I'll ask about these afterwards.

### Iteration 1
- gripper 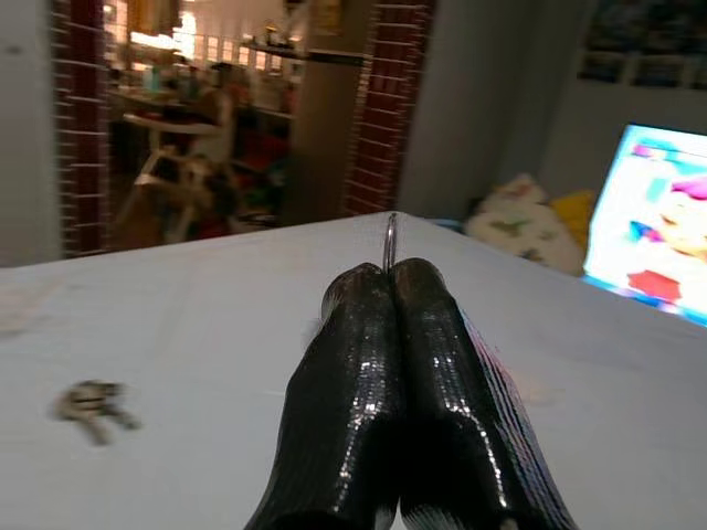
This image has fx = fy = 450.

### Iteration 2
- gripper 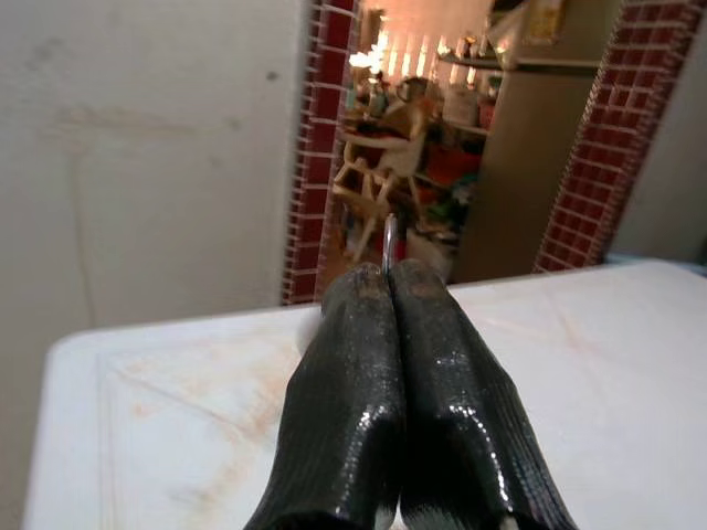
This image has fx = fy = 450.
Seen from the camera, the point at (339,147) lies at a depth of twenty-eight inches.
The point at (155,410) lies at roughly ten inches from the camera.
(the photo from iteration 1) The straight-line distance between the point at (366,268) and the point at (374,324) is one inch.
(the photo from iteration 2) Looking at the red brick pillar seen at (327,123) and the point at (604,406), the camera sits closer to the point at (604,406).
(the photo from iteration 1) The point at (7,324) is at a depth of twelve inches.
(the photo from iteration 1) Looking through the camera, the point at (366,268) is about four inches away.
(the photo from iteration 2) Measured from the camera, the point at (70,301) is twenty-five inches away.
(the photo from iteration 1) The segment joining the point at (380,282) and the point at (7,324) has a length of thirteen inches.
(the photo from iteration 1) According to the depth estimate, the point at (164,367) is twelve inches from the camera.
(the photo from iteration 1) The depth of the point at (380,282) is three inches.
